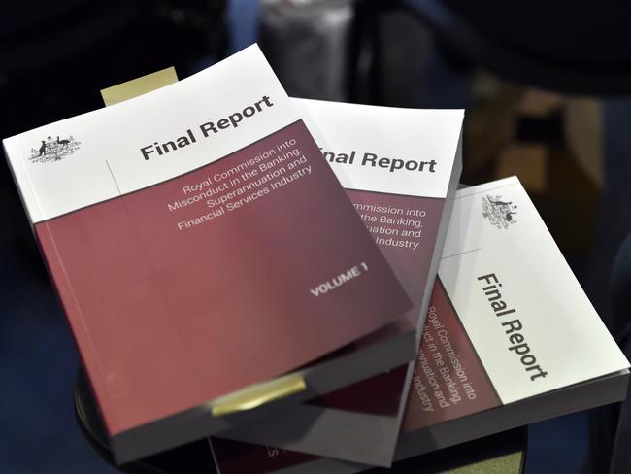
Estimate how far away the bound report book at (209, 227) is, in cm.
58.7
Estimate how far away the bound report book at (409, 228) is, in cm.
65.9
